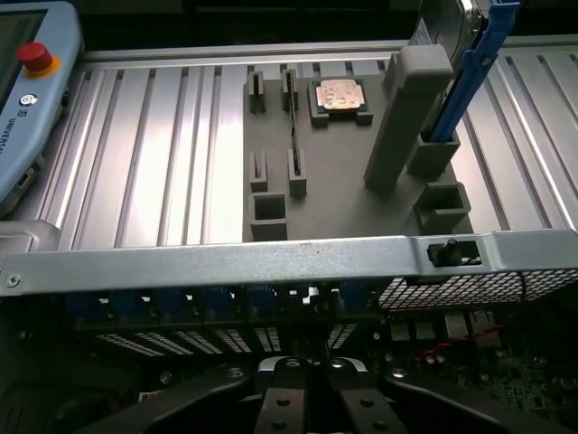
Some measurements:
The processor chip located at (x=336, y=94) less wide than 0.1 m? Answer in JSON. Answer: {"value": true}
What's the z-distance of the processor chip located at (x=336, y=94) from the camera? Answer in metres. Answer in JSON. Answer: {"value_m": 0.393}
